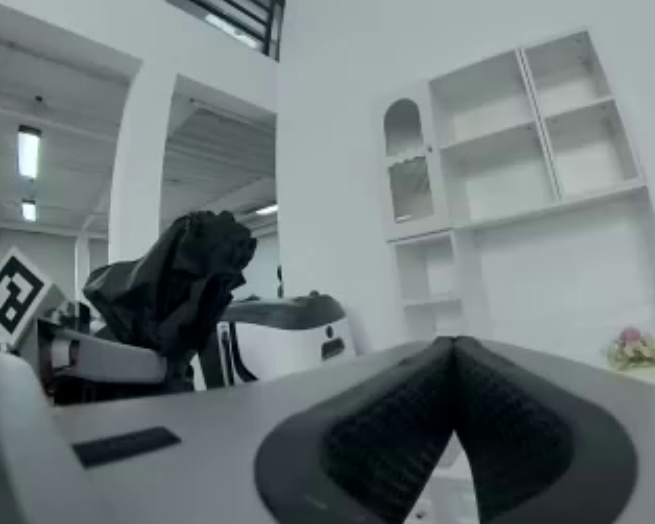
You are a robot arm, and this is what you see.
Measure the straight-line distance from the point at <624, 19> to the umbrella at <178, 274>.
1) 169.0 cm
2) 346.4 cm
1

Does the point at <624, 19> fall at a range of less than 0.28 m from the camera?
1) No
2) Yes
1

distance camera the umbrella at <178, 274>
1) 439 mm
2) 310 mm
2

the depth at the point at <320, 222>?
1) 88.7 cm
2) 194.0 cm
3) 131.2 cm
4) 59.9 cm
2

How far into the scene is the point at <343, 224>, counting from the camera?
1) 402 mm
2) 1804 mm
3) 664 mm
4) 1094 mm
2

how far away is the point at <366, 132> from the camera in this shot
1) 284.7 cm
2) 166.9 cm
2

